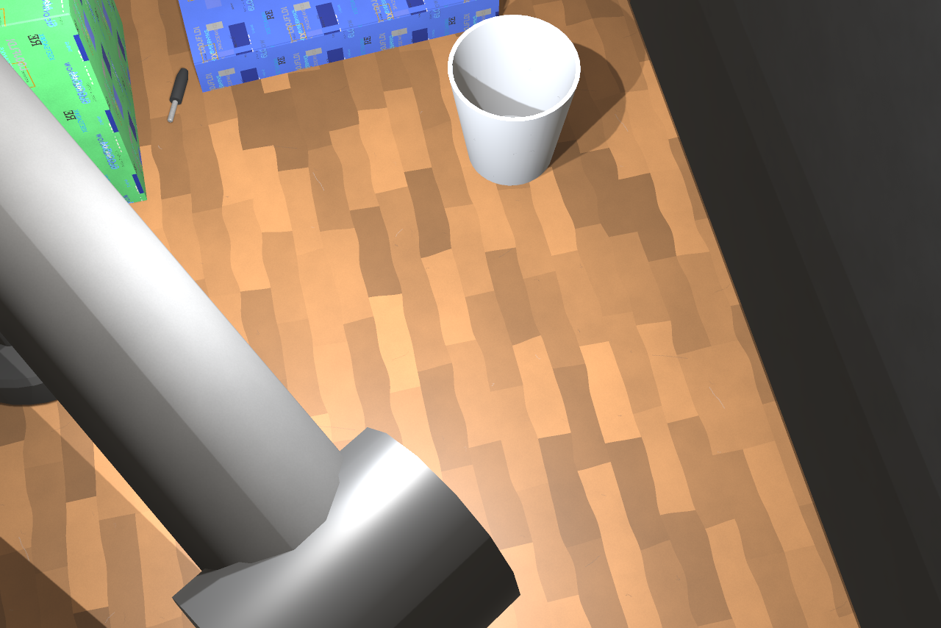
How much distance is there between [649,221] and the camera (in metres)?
0.92

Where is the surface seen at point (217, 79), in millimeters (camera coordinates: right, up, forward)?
(-186, 173, 958)

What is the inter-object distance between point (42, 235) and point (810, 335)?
0.88m

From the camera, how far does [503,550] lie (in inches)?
31.76

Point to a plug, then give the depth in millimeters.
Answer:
[178,92], 956 millimeters

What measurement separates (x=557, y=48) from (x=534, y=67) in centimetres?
3.2

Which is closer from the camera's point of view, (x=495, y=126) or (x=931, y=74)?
(x=495, y=126)

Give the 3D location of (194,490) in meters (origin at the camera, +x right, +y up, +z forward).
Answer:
(-0.111, -0.071, 0.525)

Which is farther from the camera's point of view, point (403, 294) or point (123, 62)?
point (123, 62)

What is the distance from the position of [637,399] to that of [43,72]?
424 mm

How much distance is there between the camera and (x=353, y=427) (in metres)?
0.84

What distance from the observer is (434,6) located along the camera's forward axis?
961mm

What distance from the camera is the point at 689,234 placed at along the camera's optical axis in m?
0.91

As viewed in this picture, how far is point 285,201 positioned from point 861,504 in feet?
2.06

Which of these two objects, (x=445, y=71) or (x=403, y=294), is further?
(x=445, y=71)

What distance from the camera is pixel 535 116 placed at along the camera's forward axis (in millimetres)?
839

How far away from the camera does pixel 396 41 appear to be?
98.0cm

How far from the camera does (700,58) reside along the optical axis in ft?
4.63
